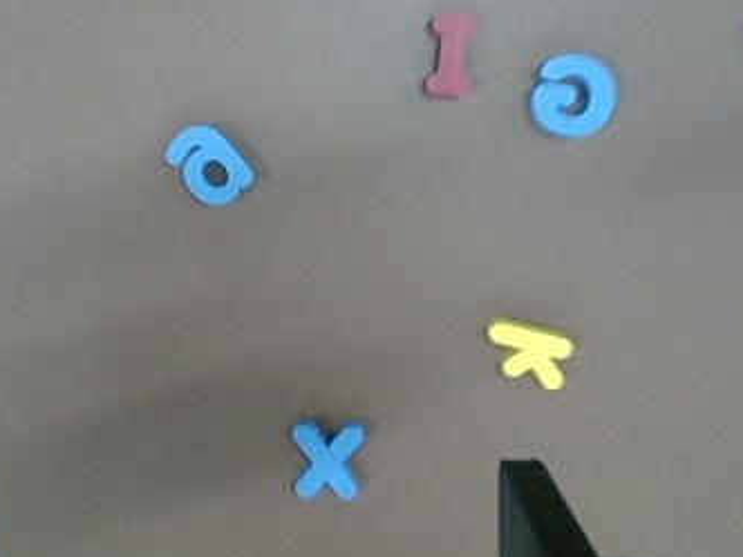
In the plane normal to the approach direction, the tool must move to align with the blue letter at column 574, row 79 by 11.9 centimetres right and 7.1 centimetres up.
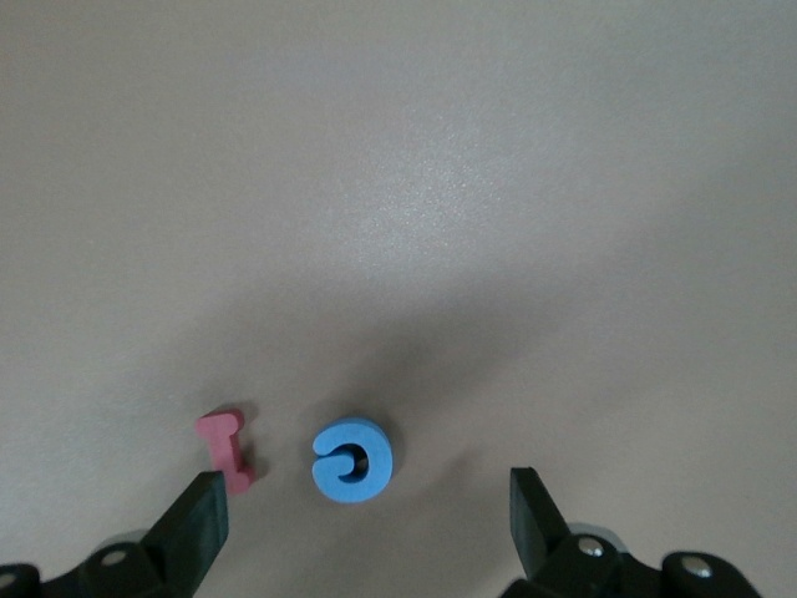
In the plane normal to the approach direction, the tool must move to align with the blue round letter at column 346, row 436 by 1.0 centimetres left and 0.5 centimetres up.
